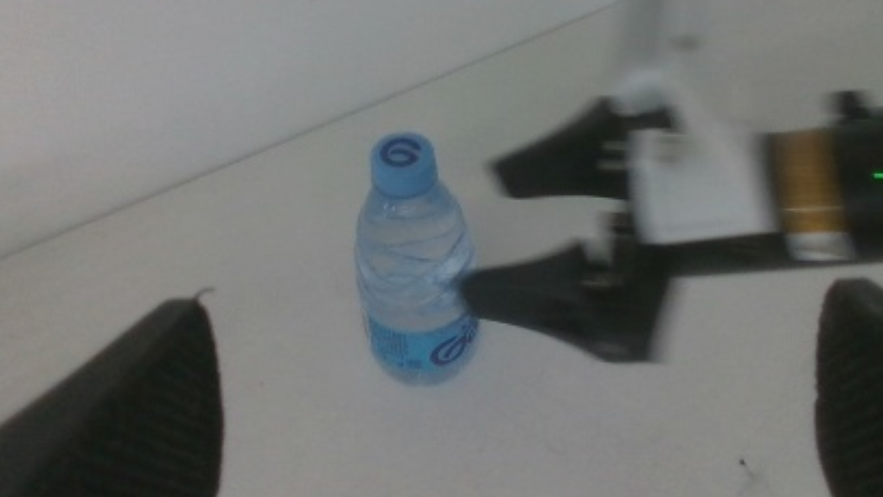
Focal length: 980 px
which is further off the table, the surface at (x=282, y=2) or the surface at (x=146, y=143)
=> surface at (x=282, y=2)
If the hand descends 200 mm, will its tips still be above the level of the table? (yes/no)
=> yes
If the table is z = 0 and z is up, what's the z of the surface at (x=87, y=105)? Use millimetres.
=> 92
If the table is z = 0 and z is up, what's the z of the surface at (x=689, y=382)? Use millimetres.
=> 0
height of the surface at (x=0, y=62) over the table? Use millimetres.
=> 143
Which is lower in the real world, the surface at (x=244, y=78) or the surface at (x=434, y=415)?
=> surface at (x=434, y=415)
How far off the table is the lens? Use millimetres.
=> 500
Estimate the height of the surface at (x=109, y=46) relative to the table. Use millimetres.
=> 129
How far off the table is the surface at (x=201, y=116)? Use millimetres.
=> 49
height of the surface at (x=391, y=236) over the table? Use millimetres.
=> 127
